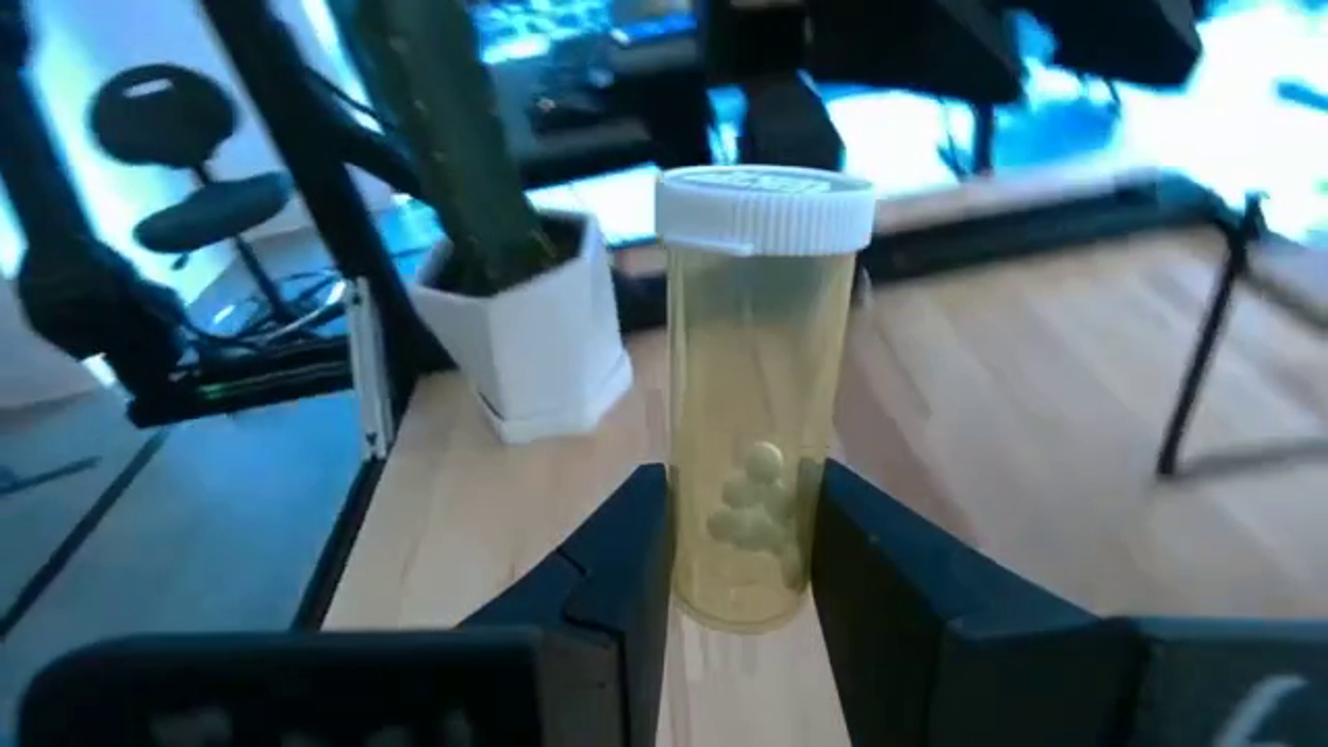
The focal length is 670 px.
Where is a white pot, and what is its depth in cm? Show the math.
Pixel: (532, 341)
Endpoints: (455, 360), (613, 304)
Size in the image = sqrt((613 - 455)^2 + (360 - 304)^2) = 168 px
Actual size: about 12.3 cm
Depth = focal length * actual size / size in the image = 670 * 12.3 / 168 = 49.1 cm
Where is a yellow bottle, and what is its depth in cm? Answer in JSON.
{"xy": [762, 227], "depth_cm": 7.8}
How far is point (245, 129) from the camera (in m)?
2.433
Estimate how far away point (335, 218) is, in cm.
53.5
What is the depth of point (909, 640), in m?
0.064
